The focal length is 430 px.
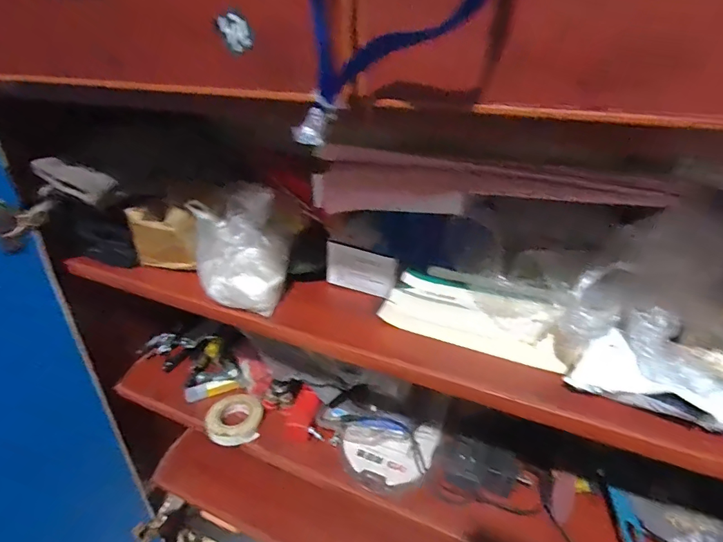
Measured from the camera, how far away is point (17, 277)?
605mm

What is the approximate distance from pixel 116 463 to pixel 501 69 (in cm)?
92.4

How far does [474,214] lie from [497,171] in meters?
0.050

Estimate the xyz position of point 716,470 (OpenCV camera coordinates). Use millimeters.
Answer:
(290, 163, 351)

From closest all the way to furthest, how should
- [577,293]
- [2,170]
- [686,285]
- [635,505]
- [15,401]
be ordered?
[577,293] → [686,285] → [635,505] → [2,170] → [15,401]

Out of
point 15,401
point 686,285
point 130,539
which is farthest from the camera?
point 130,539

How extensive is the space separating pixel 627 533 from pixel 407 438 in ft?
0.894

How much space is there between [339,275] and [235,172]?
239 mm

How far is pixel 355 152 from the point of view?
1.519 ft

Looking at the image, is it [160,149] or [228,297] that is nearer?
[228,297]

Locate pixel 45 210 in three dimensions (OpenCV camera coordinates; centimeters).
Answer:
(-41.4, -8.0, 56.3)

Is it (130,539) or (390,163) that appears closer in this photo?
(390,163)

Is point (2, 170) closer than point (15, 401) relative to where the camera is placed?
Yes

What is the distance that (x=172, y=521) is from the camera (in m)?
0.909

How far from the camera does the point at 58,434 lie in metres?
0.743

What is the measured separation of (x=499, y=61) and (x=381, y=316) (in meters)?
0.297

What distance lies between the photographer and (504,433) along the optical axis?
2.001 ft

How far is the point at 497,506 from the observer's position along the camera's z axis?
53.7 centimetres

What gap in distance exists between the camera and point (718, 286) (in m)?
0.406

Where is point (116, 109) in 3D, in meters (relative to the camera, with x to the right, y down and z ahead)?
(-0.262, -0.173, 0.460)

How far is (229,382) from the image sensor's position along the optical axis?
0.707 meters

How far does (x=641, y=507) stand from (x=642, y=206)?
0.348 meters

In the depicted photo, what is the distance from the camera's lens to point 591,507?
533mm
